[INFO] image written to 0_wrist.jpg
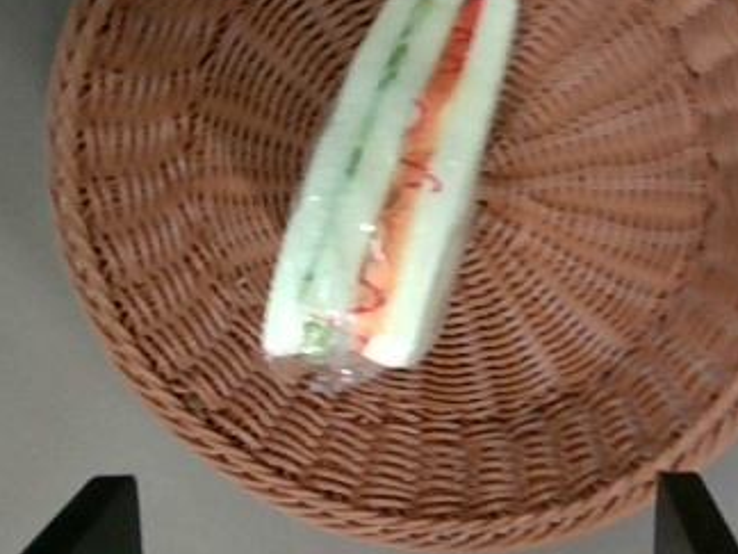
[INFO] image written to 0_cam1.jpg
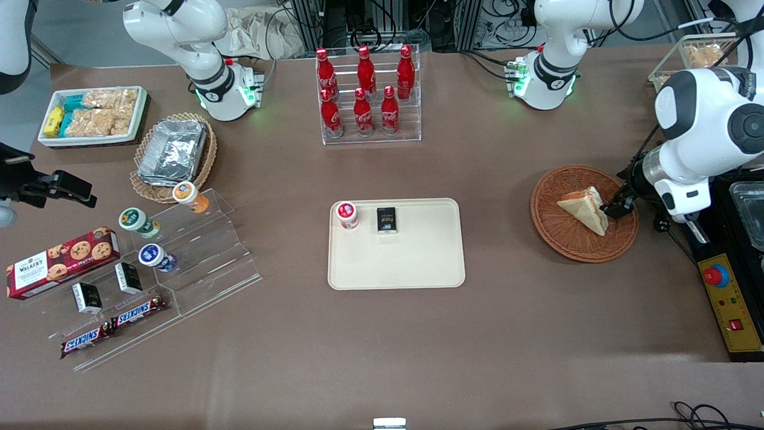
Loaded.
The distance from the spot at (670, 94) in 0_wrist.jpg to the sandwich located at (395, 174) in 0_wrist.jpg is 12.3 centimetres.
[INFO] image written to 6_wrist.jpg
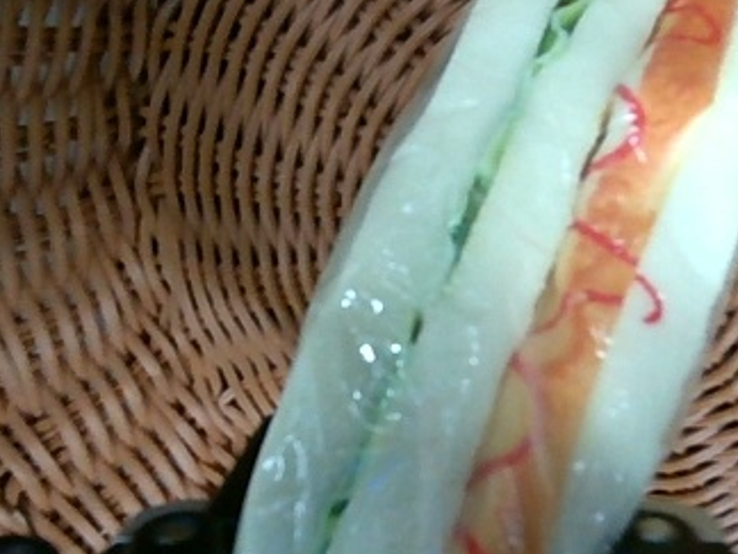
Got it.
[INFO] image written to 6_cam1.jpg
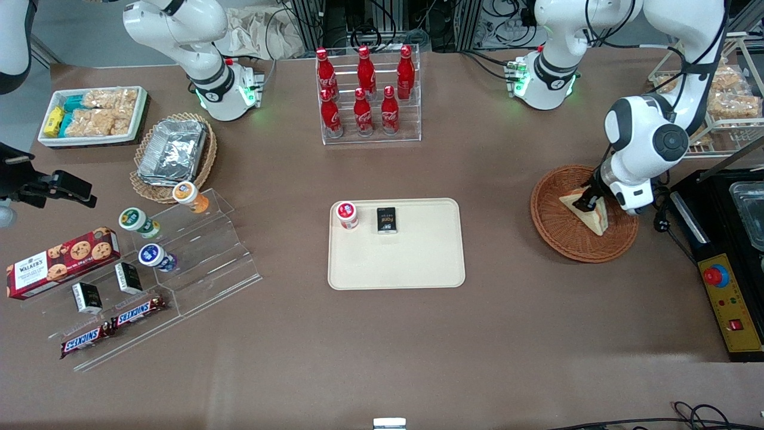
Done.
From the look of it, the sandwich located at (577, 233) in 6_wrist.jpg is 11.9 centimetres from the camera.
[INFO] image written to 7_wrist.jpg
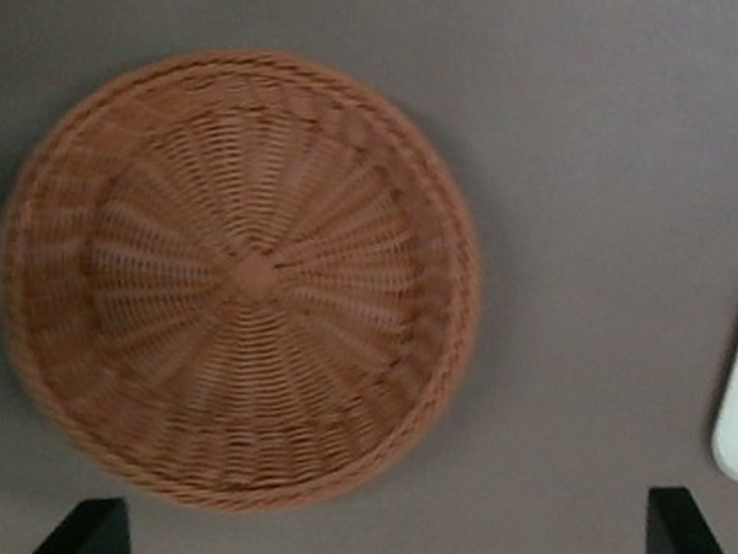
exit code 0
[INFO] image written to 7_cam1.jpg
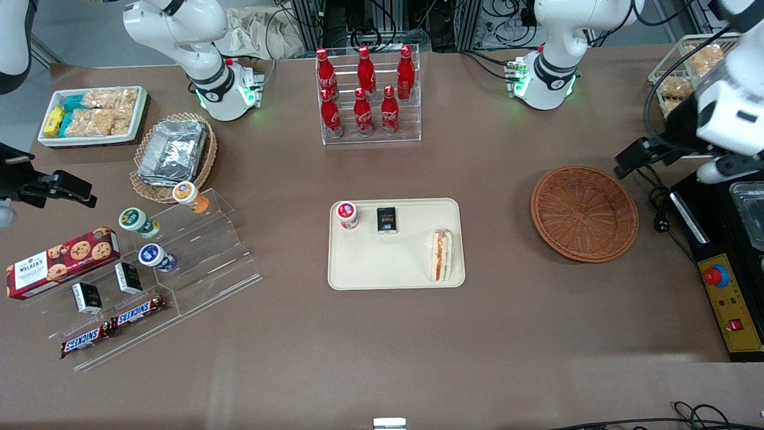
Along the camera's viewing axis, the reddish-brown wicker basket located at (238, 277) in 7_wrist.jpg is 61.4 centimetres out.
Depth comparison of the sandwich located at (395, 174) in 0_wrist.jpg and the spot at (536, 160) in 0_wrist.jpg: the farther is the spot at (536, 160) in 0_wrist.jpg.
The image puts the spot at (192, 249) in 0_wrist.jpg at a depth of 40.5 centimetres.
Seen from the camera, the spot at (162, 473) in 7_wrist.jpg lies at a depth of 61.1 centimetres.
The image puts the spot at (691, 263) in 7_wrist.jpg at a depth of 60.0 centimetres.
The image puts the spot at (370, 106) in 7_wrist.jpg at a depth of 54.0 centimetres.
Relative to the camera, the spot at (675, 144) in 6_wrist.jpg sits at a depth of 12.0 centimetres.
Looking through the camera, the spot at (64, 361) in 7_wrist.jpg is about 60.8 centimetres away.
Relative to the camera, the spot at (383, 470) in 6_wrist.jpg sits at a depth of 11.8 centimetres.
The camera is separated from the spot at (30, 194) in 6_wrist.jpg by 20.6 centimetres.
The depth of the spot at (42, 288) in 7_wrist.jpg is 59.6 centimetres.
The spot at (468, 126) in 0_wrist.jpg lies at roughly 29.8 centimetres from the camera.
